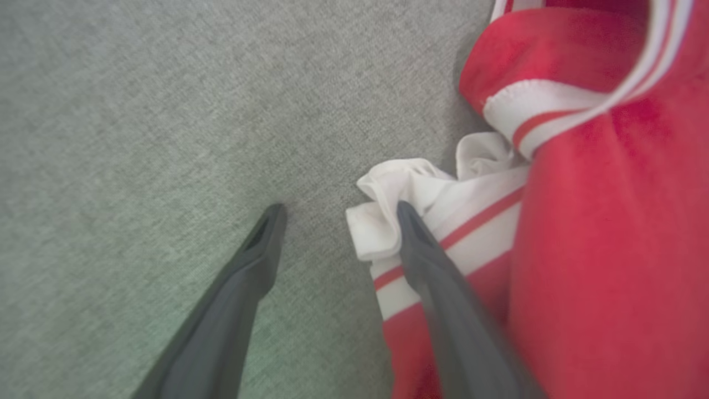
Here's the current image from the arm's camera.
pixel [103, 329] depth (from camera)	9cm.
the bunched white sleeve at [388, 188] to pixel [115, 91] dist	10cm.
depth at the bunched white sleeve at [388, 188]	10cm.
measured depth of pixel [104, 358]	9cm.
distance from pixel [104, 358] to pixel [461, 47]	18cm.
